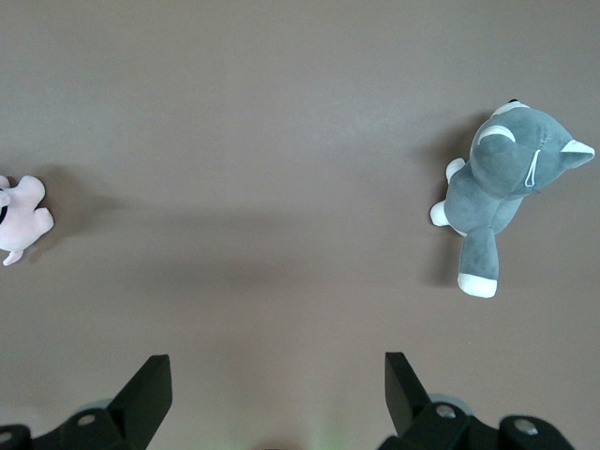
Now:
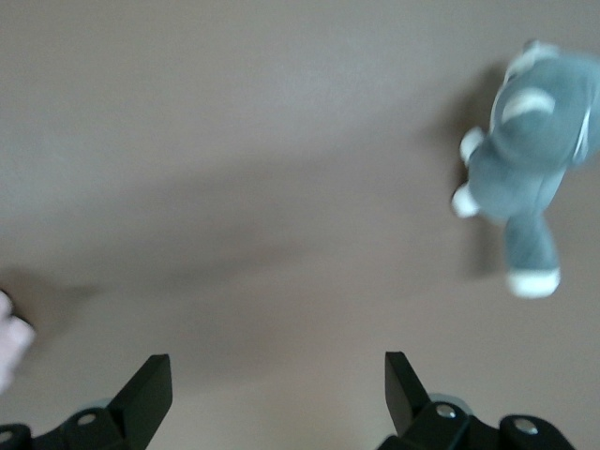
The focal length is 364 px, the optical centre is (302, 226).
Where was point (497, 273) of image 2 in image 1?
[453, 284]
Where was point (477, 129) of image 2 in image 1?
[461, 159]
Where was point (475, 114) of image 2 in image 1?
[463, 148]
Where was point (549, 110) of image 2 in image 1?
[510, 142]
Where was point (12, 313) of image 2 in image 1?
[41, 202]
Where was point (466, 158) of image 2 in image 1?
[448, 178]
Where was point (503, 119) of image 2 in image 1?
[477, 145]
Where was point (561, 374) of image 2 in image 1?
[487, 393]
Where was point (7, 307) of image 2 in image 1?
[41, 196]
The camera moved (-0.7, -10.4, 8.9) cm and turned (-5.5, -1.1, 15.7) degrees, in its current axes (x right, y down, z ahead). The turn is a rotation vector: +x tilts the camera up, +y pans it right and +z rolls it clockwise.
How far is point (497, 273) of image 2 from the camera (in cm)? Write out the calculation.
Match in image 1: (453, 284)
Lens distortion: small
With the camera's turn undone = (453, 284) rotated by (5.5, 1.1, -15.7) degrees = (466, 205)
Shift in y = 205 - 273 = -68 px
Pixels from centre = 205 - 226 = -21 px
Depth = (focal length * move down - pixels from centre * move ahead) / shift = (364 * (-10.4) - (-21) * 8.9) / (-68) = (-3785.6 - (-186.9)) / (-68) = -3598.7 / (-68) = 52.9 cm
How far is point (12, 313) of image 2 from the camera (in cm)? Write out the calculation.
Match in image 1: (41, 202)
Lens distortion: small
With the camera's turn undone = (41, 202) rotated by (5.5, 1.1, -15.7) degrees = (49, 238)
Shift in y = 238 - 313 = -75 px
Pixels from centre = 238 - 226 = 12 px
Depth = (focal length * move down - pixels from centre * move ahead) / shift = (364 * (-10.4) - 12 * 8.9) / (-75) = (-3785.6 - 106.8) / (-75) = -3892.4 / (-75) = 51.9 cm
